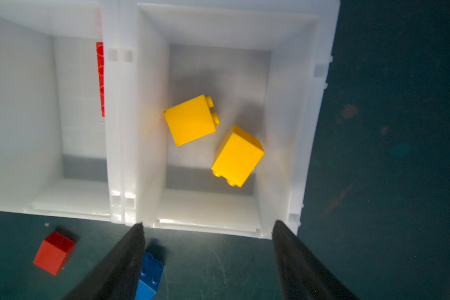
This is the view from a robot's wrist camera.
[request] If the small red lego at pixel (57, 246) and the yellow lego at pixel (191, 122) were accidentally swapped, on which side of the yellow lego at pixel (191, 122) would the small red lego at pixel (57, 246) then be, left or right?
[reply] right
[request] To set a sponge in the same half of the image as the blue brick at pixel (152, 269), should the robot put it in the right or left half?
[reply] left
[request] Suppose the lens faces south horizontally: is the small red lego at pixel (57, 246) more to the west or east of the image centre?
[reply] east
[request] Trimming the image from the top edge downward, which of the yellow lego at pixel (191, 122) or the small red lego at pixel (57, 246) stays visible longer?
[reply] the small red lego
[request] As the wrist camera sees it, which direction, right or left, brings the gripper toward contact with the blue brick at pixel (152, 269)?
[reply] left
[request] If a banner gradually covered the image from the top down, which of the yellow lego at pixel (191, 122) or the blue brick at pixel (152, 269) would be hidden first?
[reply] the yellow lego
